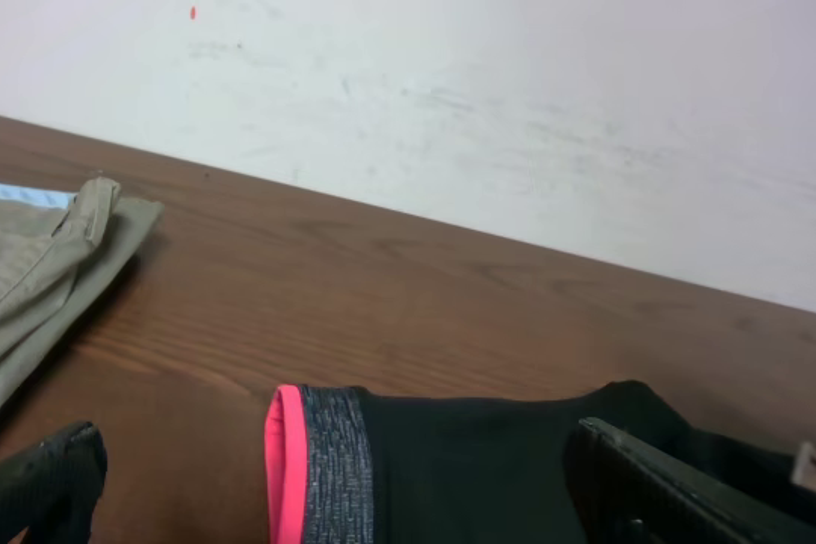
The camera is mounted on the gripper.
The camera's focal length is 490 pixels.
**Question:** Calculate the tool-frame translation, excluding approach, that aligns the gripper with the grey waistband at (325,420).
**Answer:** 6 millimeters left, then 109 millimeters down

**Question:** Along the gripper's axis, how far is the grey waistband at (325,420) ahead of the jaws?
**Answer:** 125 millimeters

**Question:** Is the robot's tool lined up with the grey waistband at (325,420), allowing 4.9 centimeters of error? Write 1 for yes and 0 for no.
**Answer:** 0

